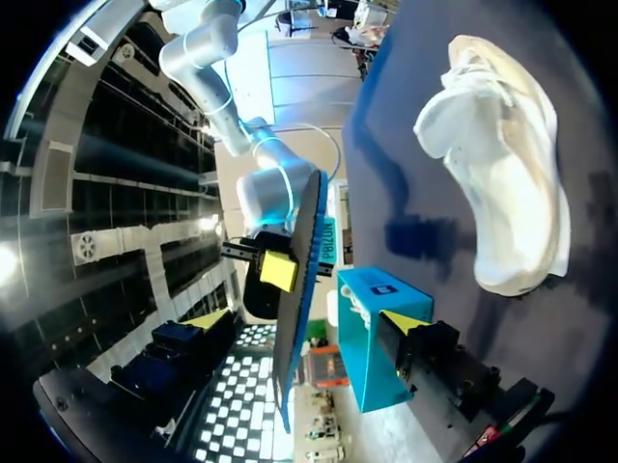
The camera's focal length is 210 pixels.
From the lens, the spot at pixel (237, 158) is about 2.05 metres away.
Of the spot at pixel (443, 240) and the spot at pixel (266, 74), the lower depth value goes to the spot at pixel (443, 240).
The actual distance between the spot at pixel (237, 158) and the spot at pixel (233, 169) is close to 0.13 metres.
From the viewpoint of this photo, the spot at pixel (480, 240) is 0.13 metres away.
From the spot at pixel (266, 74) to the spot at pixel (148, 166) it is 4.86 metres.
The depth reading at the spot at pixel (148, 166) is 4.12 metres.
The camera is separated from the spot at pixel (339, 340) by 0.70 metres.
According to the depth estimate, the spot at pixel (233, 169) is 2.08 metres from the camera.
